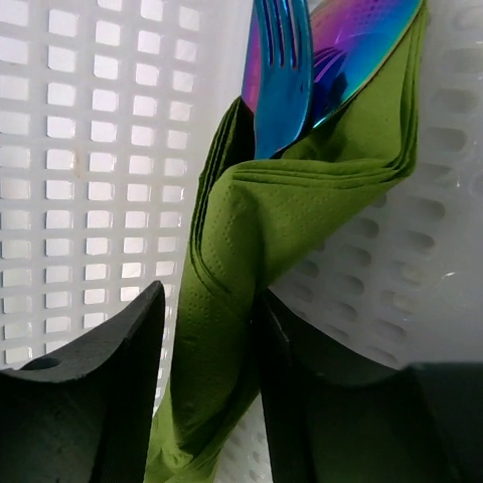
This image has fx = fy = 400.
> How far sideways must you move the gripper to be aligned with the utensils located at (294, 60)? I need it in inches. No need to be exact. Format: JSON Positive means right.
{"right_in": 1}
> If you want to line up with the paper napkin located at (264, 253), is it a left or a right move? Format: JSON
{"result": "right"}
